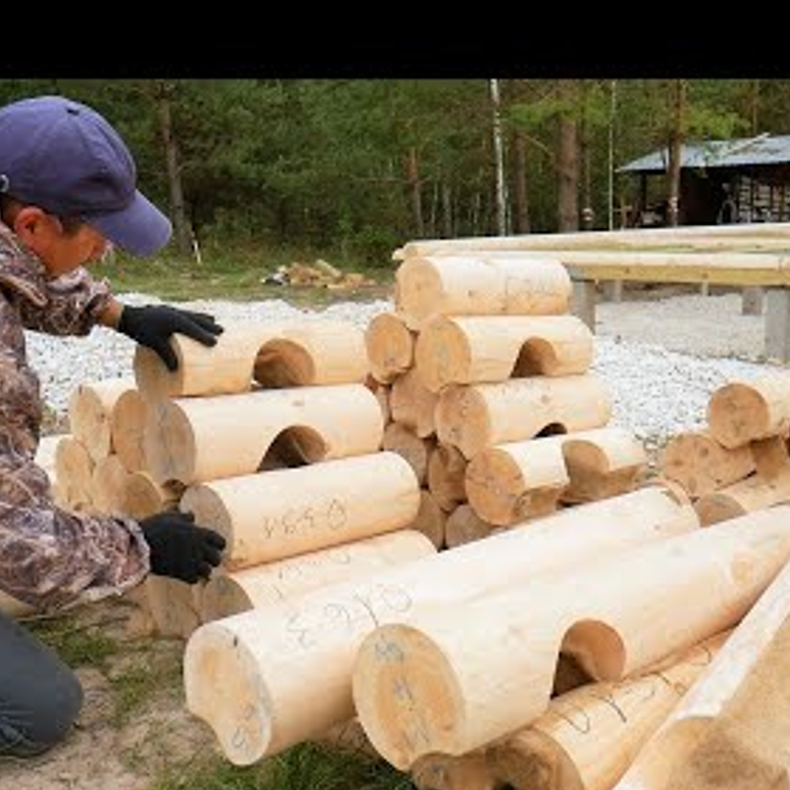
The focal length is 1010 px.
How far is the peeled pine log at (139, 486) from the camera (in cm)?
394.5
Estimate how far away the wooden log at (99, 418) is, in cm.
407.0
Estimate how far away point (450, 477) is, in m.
4.727
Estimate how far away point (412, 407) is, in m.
4.691
